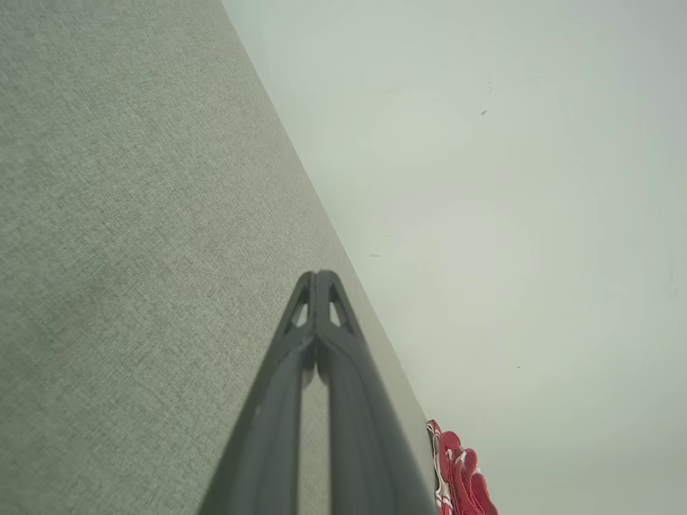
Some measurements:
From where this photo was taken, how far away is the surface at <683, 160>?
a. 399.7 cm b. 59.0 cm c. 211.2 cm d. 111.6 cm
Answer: b.
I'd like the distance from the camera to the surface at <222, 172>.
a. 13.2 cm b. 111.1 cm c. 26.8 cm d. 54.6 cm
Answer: c.
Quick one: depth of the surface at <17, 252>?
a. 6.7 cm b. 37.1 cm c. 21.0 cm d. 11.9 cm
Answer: d.
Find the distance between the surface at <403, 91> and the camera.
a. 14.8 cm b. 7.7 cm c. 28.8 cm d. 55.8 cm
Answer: d.
